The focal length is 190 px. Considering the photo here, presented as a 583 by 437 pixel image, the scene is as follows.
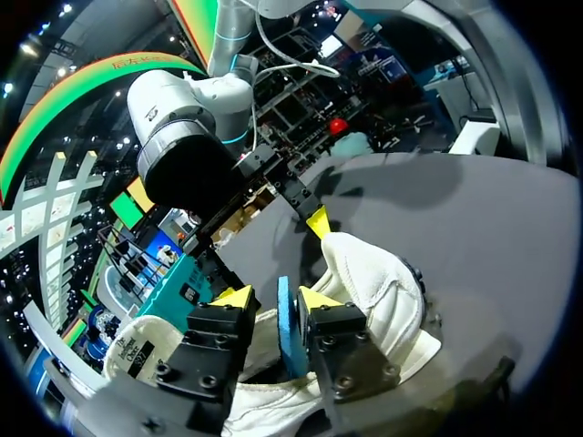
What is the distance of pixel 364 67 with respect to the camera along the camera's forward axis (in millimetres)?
3301

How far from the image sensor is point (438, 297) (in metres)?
0.120

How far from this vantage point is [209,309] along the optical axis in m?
0.082

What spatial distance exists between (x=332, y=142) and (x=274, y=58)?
4.389ft

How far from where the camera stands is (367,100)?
2144 mm

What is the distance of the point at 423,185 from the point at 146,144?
0.339 metres

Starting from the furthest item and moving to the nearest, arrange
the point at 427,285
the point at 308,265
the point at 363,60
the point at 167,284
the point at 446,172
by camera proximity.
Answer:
1. the point at 363,60
2. the point at 167,284
3. the point at 308,265
4. the point at 446,172
5. the point at 427,285

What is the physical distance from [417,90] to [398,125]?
1133mm

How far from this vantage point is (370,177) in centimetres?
38.3

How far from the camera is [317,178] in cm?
66.1

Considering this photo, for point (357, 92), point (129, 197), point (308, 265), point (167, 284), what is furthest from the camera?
point (129, 197)

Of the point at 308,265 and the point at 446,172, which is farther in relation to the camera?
the point at 308,265

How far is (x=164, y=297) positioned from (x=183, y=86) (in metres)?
0.415

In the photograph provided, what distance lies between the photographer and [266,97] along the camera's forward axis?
2122 mm

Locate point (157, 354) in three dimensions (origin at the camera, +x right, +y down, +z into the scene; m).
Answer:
(-0.098, 0.105, 0.095)

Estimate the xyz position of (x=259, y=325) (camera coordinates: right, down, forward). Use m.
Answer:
(-0.019, 0.081, 0.129)

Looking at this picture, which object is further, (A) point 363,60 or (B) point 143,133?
(A) point 363,60

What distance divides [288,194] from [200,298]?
44.1 cm

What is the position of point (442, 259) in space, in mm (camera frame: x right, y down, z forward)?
(157, 41, 142)

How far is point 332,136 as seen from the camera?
87.53 inches

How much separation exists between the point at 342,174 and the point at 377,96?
14.861 ft

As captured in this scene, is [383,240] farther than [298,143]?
No

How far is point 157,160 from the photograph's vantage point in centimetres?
10.1
